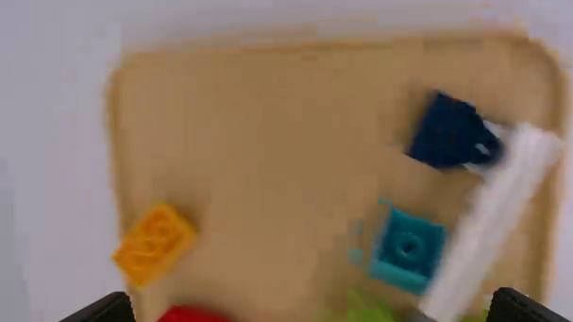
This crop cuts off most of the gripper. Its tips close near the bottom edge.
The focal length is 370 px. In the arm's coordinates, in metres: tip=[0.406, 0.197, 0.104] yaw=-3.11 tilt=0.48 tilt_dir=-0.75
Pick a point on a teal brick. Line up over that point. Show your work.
Teal brick: at (409, 249)
Going straight down, the gripper lands at: (381, 219)
Offset right in the picture ≈ 0.015 m
Offset up in the picture ≈ -0.014 m
Picture right, in the arm's axes = (cos(yaw), sin(yaw)) = (cos(-3.11), sin(-3.11)) = (-1.000, -0.032)
Picture up, in the arm's axes = (-sin(yaw), cos(yaw)) = (0.032, -1.000)
Move = offset right × picture right + offset up × picture up = 0.015 × (-1.000, -0.032) + (-0.014) × (0.032, -1.000) = (-0.015, 0.014) m
New position = tip + move = (0.406, 0.197) + (-0.015, 0.014) = (0.391, 0.211) m
Length of the move = √((-0.015)² + 0.014²) = 0.021 m
Lined up before moving (within 0.02 m)? 0.021 ≥ 0.02, so no
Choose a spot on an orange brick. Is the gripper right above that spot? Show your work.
Orange brick: at (155, 245)
Going straight down, the gripper lands at: (381, 219)
Offset right in the picture ≈ -0.151 m
Offset up in the picture ≈ -0.029 m
Picture right, in the arm's axes = (cos(yaw), sin(yaw)) = (cos(-3.11), sin(-3.11)) = (-1.000, -0.032)
Picture up, in the arm's axes = (-sin(yaw), cos(yaw)) = (0.032, -1.000)
Move = offset right × picture right + offset up × picture up = -0.151 × (-1.000, -0.032) + (-0.029) × (0.032, -1.000) = (0.150, 0.034) m
New position = tip + move = (0.406, 0.197) + (0.150, 0.034) = (0.556, 0.231) m
Length of the move = √(0.150² + 0.034²) = 0.154 m
Lined up (within 0.02 m)? 0.154 ≥ 0.02, so no
